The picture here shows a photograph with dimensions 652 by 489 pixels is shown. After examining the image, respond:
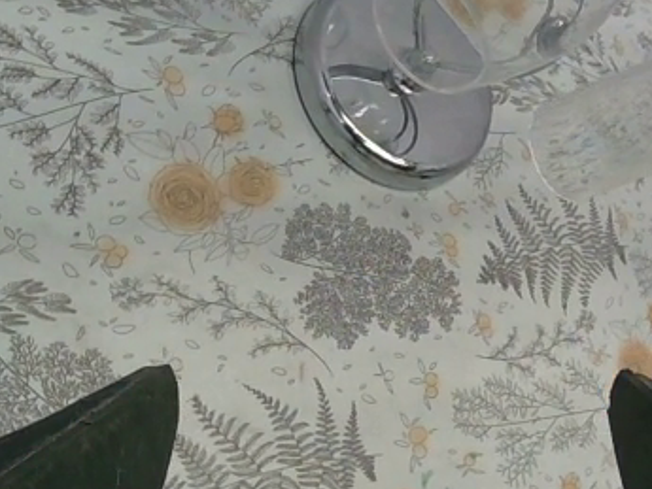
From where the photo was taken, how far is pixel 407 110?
0.482 m

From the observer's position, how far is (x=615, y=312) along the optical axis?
0.556 m

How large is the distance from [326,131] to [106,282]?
16.2 cm

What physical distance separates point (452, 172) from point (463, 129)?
31 millimetres

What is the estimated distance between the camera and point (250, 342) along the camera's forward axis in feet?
1.366

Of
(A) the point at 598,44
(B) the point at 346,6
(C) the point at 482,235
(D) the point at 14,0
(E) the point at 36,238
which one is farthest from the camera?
(A) the point at 598,44

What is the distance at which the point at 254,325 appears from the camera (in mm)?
420

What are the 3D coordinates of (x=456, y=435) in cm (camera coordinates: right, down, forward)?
(8.4, 12.2, 46.3)

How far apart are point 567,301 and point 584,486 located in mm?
135

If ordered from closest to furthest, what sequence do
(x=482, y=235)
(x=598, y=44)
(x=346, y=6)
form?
1. (x=346, y=6)
2. (x=482, y=235)
3. (x=598, y=44)

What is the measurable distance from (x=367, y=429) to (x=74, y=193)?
208 mm

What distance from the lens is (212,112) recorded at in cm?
44.2

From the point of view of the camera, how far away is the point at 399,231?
482 millimetres

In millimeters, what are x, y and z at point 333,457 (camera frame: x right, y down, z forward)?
(5, 123, 421)

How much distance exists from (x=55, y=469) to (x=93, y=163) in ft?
1.063

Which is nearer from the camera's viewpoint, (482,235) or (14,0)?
(14,0)

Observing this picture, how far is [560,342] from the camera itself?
1.716ft

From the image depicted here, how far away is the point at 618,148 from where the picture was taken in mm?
331

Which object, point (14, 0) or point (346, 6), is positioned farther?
point (346, 6)

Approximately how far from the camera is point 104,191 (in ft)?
1.320

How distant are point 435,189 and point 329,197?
0.083 meters

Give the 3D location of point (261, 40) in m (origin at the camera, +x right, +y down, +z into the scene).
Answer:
(-0.038, -0.124, 0.469)

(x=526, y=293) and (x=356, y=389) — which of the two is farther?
(x=526, y=293)
